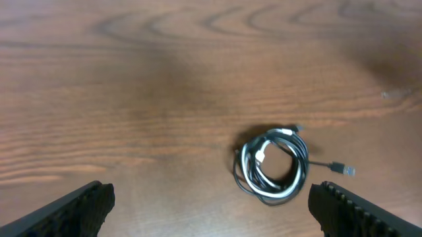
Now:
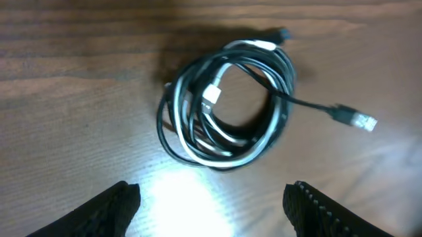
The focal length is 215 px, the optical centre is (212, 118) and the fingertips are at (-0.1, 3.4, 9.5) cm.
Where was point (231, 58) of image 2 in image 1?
[269, 137]
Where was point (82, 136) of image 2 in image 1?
[192, 177]
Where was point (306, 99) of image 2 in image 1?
[315, 161]
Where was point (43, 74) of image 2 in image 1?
[179, 145]
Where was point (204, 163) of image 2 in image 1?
[258, 192]
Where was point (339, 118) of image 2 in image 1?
[334, 169]
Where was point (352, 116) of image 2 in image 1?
[343, 168]
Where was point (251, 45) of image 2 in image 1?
[279, 131]
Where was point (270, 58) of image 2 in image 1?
[290, 138]
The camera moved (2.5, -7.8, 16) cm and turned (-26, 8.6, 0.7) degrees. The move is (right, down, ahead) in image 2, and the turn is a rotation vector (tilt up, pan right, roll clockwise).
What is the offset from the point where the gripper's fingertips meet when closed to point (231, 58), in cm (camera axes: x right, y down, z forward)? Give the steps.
Match in image 1: (269, 137)
Lens distortion: small
Without the rotation = (269, 137) rotated by (26, -8.6, -0.7) degrees = (237, 36)
Parallax in y = 36 - 58 = -22 px
Pixels from centre = 36 - 118 = -82 px
Depth = (focal length * move down - pixels from centre * move ahead) / parallax = (215 * (-7.8) - (-82) * 16) / (-22) = (-1677 - (-1312)) / (-22) = -365 / (-22) = 16.6 cm
Right of the camera = (x - centre x) * depth / focal length = (231 - 212) * 16.6 / 215 = 1.5 cm
Down from the camera = (y - centre y) * depth / focal length = (58 - 118) * 16.6 / 215 = -4.6 cm
Offset = (right, down, depth) - fingertips = (1.5, -4.6, 16.6) - (-0.1, 3.4, 9.5) = (1.6, -8.0, 7.1) cm
Between the fingers? no
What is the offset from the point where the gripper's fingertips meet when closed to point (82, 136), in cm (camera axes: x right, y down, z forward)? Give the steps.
Match in image 1: (192, 177)
Lens distortion: small
Without the rotation = (192, 177) rotated by (26, -8.6, -0.7) degrees = (159, 78)
Parallax in x = 159 - 82 = 77 px
Pixels from centre = 159 - 212 = -53 px
Depth = (focal length * move right - pixels from centre * move ahead) / parallax = (215 * 2.5 - (-53) * 16) / 77 = (537.5 - (-848)) / 77 = 1385.5 / 77 = 18.0 cm
Right of the camera = (x - centre x) * depth / focal length = (82 - 212) * 18.0 / 215 = -10.9 cm
Down from the camera = (y - centre y) * depth / focal length = (136 - 118) * 18.0 / 215 = 1.5 cm
Offset = (right, down, depth) - fingertips = (-10.9, 1.5, 18.0) - (-0.1, 3.4, 9.5) = (-10.8, -1.9, 8.5) cm
Between the fingers? no
